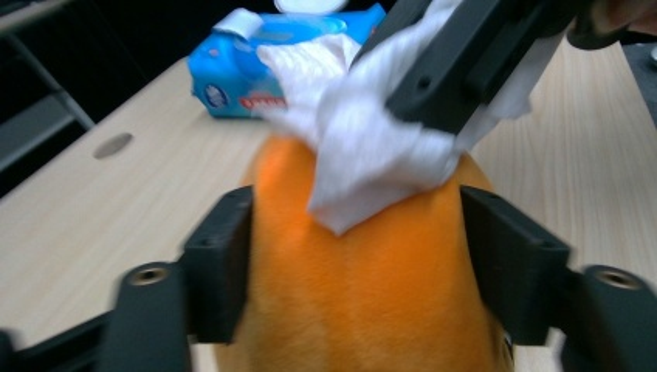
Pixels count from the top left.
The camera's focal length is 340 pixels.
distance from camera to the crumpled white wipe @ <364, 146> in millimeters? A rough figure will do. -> 79 mm
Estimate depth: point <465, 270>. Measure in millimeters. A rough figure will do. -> 81 mm
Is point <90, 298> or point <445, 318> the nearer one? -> point <445, 318>
